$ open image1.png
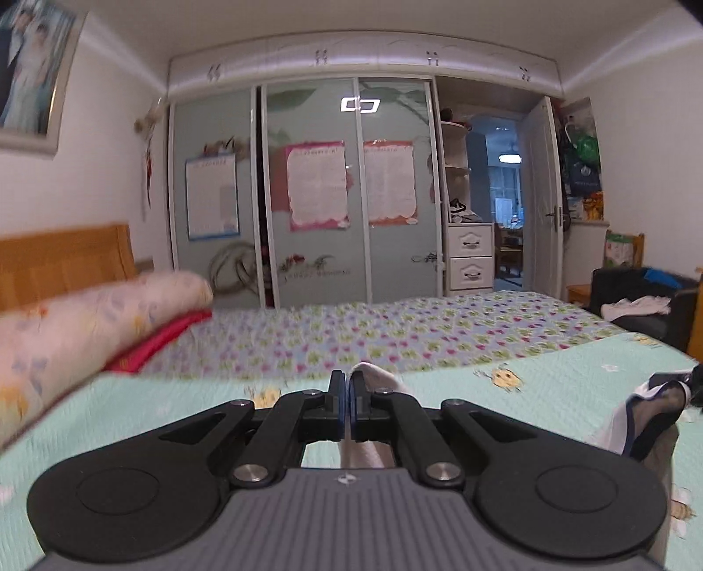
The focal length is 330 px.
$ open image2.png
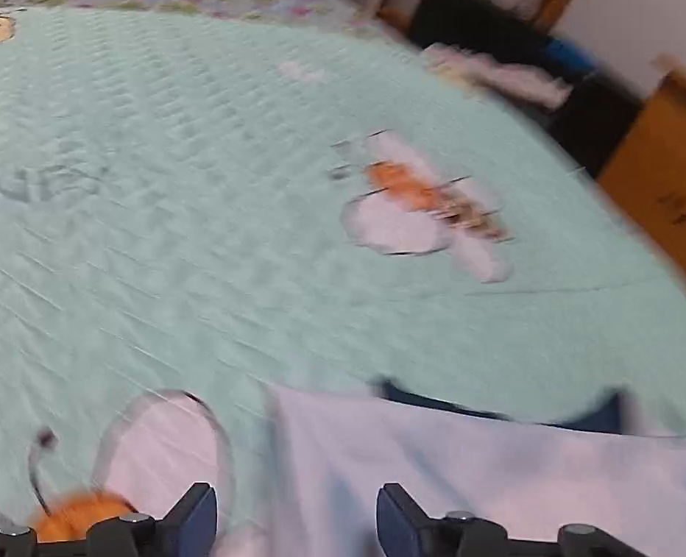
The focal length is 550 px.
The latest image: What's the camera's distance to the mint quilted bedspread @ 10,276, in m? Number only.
0.17
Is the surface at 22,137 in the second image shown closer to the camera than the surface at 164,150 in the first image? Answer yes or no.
yes
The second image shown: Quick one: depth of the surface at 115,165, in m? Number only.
0.24
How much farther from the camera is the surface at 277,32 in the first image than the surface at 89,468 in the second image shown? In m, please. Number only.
1.77
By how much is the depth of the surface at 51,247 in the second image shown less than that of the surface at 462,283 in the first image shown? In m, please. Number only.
2.21
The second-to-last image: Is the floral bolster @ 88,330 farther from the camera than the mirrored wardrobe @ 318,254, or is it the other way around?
mirrored wardrobe
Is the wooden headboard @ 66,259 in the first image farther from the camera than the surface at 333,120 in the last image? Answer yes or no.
yes
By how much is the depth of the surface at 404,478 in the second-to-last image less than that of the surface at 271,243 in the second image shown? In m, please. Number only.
0.18
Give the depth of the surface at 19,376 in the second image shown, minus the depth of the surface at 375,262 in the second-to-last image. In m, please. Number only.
-2.25
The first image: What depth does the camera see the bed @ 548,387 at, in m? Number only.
0.64
